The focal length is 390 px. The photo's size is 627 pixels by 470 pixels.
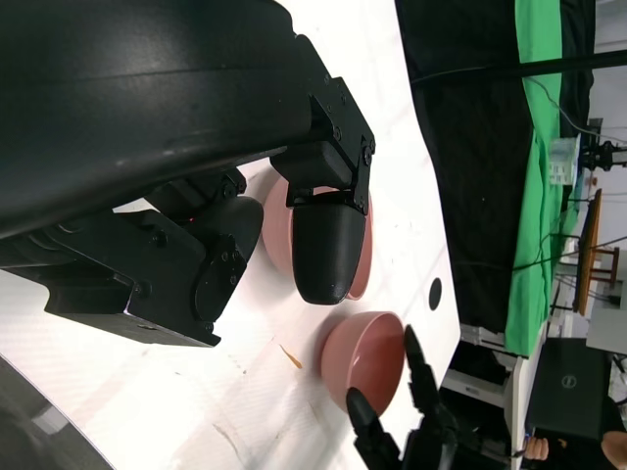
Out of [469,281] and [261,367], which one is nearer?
[261,367]

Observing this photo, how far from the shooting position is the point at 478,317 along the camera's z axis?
1175 millimetres

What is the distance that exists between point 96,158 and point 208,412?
0.306m

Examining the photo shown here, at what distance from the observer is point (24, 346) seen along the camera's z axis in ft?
0.673

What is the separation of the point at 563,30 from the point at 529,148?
242 mm

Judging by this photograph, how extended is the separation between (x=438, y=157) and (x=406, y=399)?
530 mm

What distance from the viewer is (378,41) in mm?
459

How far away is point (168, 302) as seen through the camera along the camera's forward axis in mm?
90

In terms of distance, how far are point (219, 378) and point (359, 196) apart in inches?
9.68

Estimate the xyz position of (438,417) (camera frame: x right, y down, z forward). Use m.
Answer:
(0.110, 0.168, 0.354)

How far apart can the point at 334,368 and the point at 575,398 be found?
1531 millimetres

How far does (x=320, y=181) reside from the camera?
123 millimetres

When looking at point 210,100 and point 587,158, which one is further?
point 587,158

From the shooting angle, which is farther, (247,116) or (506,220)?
(506,220)

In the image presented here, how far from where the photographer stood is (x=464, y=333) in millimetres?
1254

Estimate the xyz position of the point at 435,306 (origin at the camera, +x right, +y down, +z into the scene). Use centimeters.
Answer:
(21.7, 13.4, 72.2)

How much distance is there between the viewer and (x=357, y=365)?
476 mm

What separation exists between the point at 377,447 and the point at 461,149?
676 mm

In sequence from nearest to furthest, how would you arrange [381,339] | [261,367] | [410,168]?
[261,367]
[381,339]
[410,168]

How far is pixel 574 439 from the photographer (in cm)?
141.7

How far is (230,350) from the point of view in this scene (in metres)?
0.327

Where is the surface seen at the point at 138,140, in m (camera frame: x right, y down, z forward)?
(-0.028, -0.015, 0.061)

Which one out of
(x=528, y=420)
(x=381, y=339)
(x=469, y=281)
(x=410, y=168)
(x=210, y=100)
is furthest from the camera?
(x=528, y=420)
